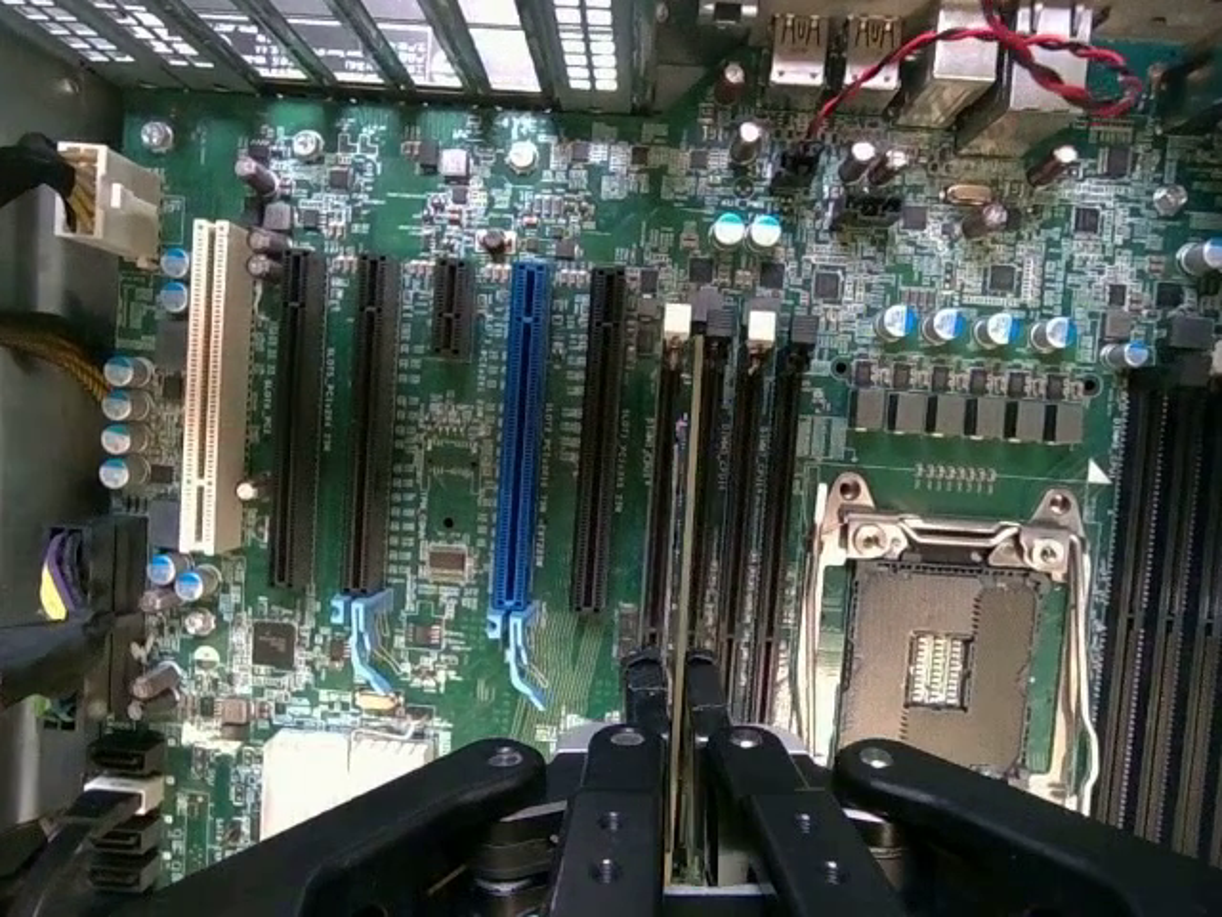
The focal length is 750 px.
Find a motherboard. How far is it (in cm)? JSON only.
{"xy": [569, 396], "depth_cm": 20.4}
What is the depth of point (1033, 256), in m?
0.20
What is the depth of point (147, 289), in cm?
20.6
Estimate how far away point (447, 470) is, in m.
0.21
